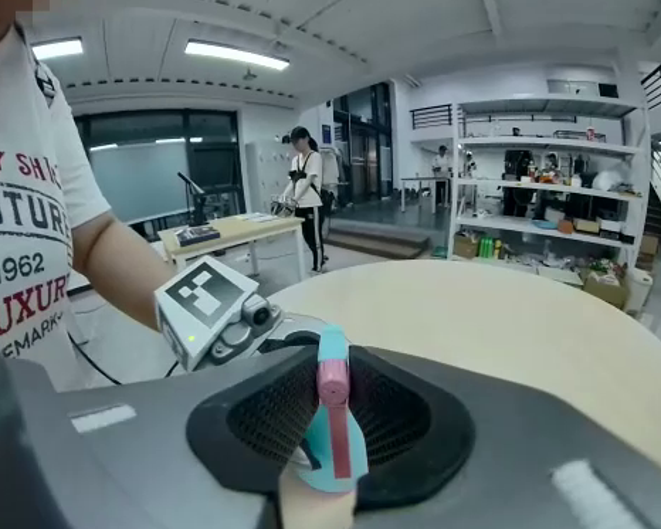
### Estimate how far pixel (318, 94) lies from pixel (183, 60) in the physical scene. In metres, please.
2.332 m

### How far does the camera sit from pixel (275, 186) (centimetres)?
351.6 cm

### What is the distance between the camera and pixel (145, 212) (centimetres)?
288.9 cm

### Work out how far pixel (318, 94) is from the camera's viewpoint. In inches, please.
125.6 in

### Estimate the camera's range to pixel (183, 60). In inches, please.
66.1 in

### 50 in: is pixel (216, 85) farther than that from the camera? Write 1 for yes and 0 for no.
1

